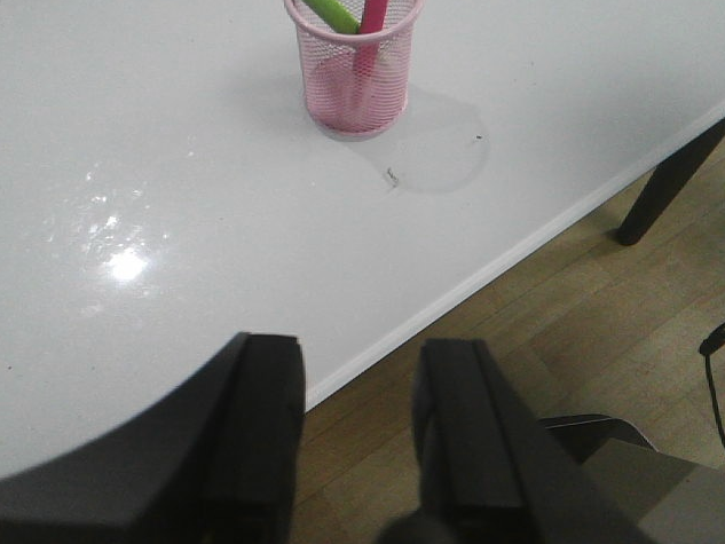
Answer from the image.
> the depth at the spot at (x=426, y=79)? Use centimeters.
44.1 cm
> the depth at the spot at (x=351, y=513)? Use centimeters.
106.6 cm
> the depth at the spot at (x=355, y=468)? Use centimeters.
109.5 cm
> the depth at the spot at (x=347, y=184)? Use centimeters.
40.4 cm
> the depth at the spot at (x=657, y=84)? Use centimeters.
43.9 cm
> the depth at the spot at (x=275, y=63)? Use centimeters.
44.8 cm
